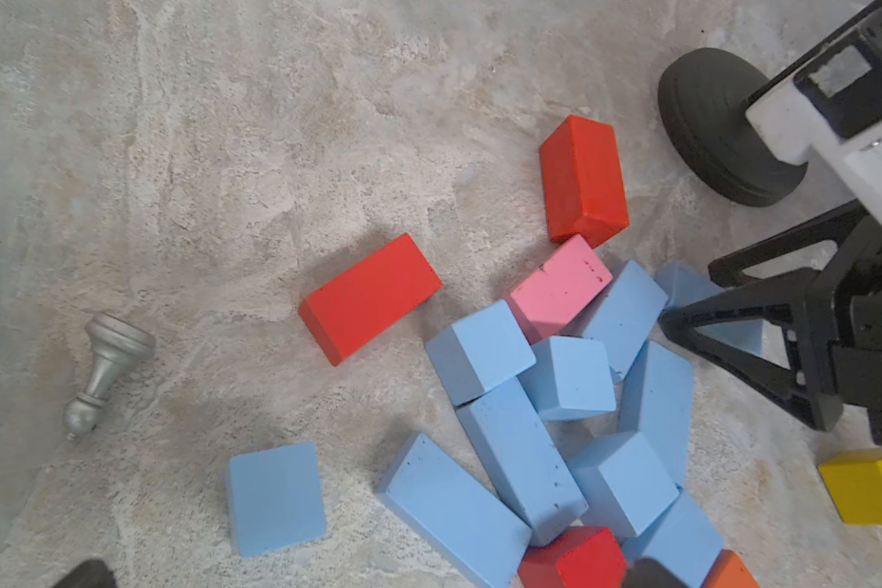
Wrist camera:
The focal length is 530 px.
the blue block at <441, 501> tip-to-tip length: 6.0 cm.
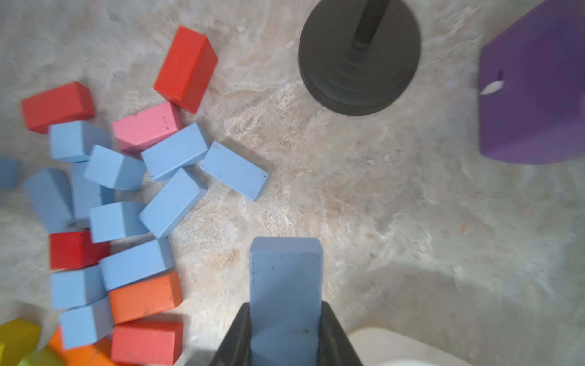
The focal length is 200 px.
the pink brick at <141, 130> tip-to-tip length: 6.5 cm.
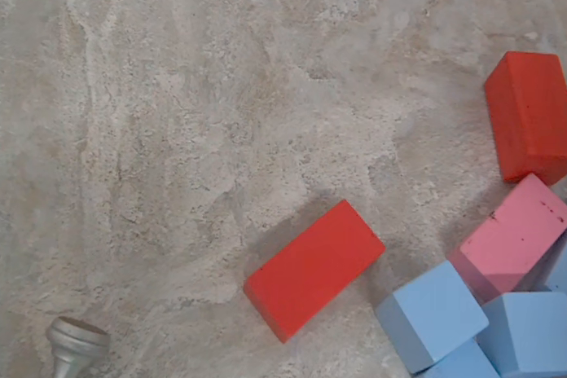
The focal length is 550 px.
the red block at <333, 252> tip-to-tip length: 5.9 cm.
